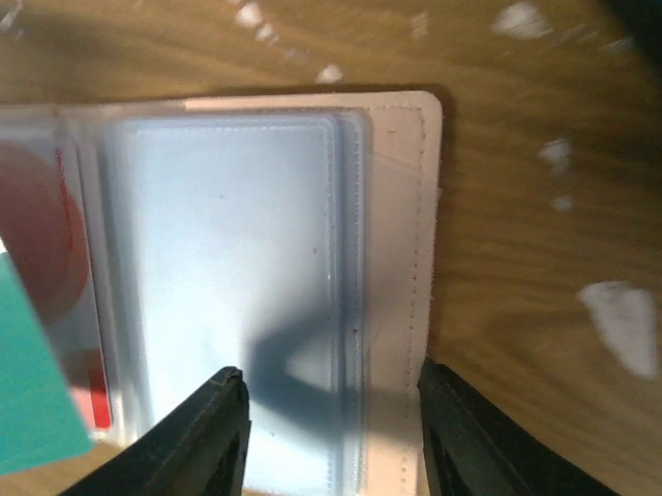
Q: Which way is the teal credit card from the hand, and how far along each of the hand's axes in meters? Answer in a sentence.
A: Your fingertips get to the teal credit card if you move the hand 0.072 meters left, 0.011 meters down and 0.003 meters back.
